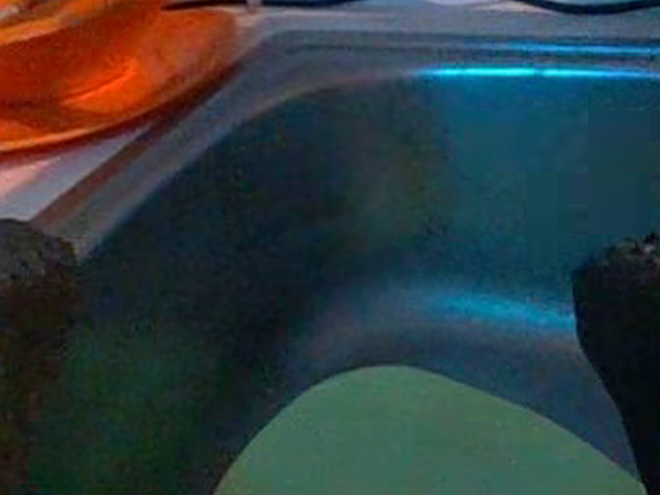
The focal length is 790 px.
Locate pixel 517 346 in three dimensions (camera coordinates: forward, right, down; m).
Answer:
(0.449, 0.104, 0.054)

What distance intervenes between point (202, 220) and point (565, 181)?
0.19m

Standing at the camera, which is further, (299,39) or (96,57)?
(299,39)

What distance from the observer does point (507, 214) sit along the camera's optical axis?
1.445 feet

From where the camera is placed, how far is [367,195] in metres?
0.44

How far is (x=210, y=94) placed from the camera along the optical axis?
0.42 metres

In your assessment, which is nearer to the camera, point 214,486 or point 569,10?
point 214,486

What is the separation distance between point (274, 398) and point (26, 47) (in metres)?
0.22

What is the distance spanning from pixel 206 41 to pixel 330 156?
0.10 metres

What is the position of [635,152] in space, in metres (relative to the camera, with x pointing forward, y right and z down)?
(0.402, 0.154, -0.049)

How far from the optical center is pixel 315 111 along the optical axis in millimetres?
419

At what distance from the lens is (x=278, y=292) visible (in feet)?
1.42

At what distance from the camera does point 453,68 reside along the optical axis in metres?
0.42

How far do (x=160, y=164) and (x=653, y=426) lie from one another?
299 millimetres

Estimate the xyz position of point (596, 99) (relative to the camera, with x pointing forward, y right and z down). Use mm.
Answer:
(399, 135, -76)

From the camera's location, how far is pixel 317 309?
0.45 meters

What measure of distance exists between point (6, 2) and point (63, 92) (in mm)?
112

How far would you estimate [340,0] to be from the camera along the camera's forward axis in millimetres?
510

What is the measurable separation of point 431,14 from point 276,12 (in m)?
0.11

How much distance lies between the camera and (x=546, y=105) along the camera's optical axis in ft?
1.34
